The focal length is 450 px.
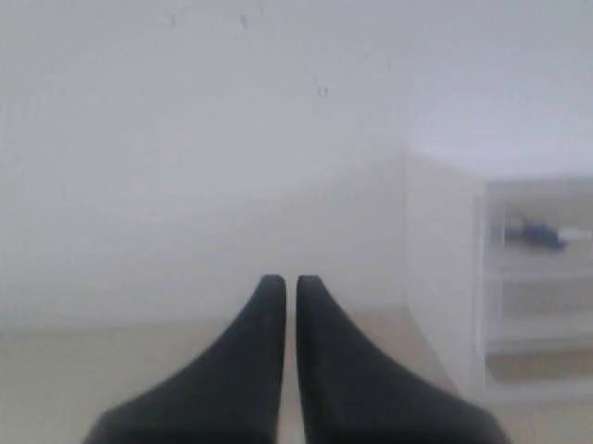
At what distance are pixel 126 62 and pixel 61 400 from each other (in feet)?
1.361

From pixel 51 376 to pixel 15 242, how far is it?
0.631ft

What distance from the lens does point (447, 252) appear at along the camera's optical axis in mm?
513

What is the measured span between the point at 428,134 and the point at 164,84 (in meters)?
0.366

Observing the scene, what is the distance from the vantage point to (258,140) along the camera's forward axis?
626 millimetres

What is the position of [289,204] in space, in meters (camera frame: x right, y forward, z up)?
(-0.007, 0.646, -0.005)

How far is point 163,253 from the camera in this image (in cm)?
65.0

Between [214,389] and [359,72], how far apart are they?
1.963 feet

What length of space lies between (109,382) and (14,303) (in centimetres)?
21.6

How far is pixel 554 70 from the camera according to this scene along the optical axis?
0.631 metres

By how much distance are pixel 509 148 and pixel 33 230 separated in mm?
672

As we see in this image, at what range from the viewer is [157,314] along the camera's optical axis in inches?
26.21

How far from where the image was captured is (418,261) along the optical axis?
2.010ft

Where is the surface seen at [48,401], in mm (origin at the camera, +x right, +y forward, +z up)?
(-277, 519, -226)

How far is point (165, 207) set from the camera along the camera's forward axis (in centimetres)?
63.7

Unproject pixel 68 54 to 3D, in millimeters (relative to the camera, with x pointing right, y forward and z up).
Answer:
(-291, 592, 190)

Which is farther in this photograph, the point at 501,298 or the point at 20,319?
the point at 20,319

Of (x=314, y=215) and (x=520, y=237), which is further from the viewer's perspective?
(x=314, y=215)

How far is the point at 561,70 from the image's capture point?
0.632 m

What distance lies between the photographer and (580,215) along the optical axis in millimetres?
457
